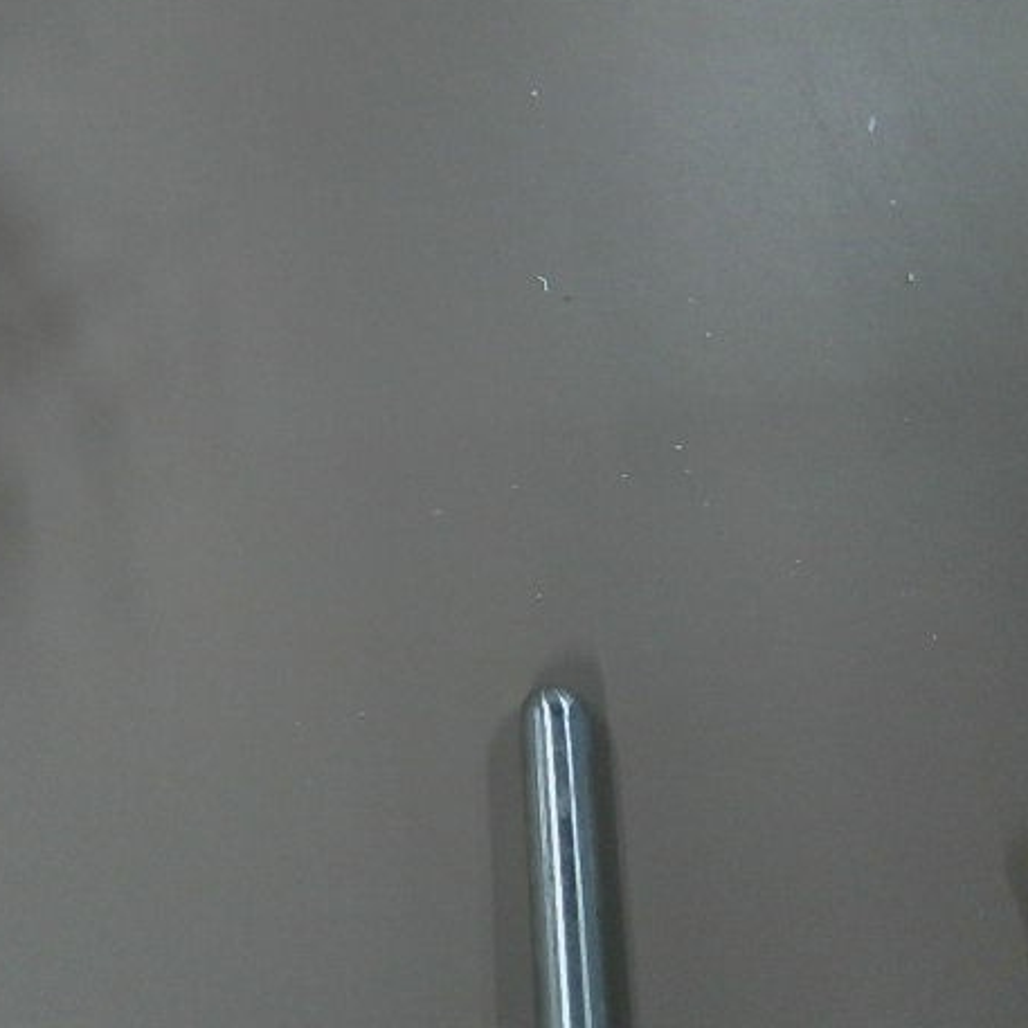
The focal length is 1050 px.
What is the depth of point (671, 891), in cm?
37.0
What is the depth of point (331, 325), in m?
0.408
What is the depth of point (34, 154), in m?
0.416
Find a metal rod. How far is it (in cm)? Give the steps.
Location: (556, 718)
Endpoints: (531, 860), (596, 856)
Size in the image = sqrt((596 - 531)**2 + (860 - 856)**2) = 65 px
Actual size ~ 2.2 cm
Depth = focal length * actual size / size in the image = 1050 * 2.2 / 65 = 35.5 cm
